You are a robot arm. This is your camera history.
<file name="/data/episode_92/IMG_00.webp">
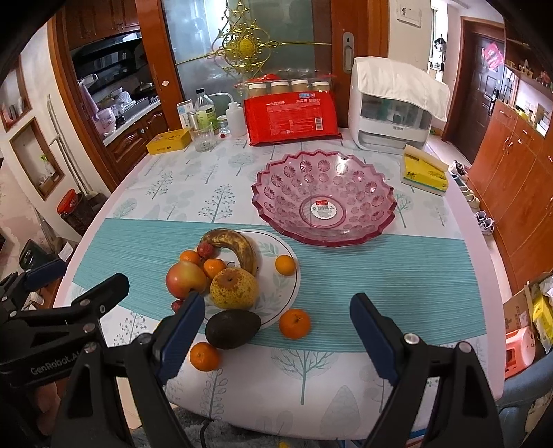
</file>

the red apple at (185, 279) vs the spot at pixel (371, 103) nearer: the red apple at (185, 279)
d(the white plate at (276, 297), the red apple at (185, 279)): 14.9 centimeters
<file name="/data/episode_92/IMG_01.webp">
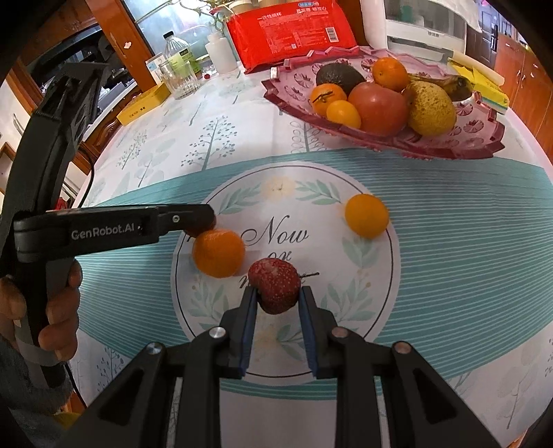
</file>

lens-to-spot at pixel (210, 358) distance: 6.3 centimeters
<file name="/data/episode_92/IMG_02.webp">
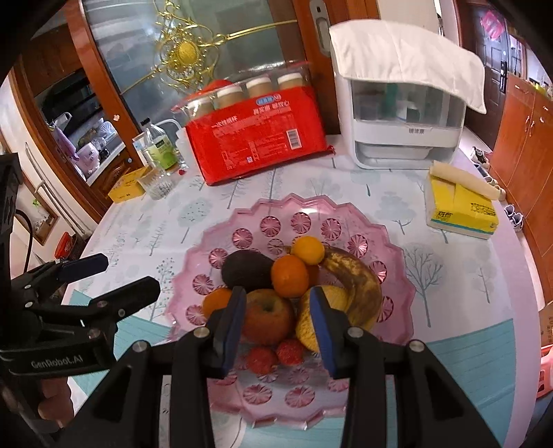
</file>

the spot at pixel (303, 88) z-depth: 35.3 centimeters
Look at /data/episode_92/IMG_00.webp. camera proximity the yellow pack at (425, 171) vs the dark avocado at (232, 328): the dark avocado
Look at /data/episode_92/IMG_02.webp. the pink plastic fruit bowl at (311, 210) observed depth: 28.2 centimeters
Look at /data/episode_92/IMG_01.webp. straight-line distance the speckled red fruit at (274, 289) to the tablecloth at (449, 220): 16.8 centimeters
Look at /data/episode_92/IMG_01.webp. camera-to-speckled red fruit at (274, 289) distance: 11.0 centimeters
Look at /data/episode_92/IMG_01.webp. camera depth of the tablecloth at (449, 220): 14.5 centimeters
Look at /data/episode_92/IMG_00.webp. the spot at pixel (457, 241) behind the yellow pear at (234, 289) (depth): 7.3 centimeters
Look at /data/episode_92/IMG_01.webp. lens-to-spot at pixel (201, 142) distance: 27.4 centimeters
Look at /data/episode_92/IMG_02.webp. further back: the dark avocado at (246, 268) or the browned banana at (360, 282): the dark avocado
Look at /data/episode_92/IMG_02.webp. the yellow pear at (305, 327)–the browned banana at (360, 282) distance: 6.8 centimeters
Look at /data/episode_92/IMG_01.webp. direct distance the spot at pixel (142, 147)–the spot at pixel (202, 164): 21.9 centimeters
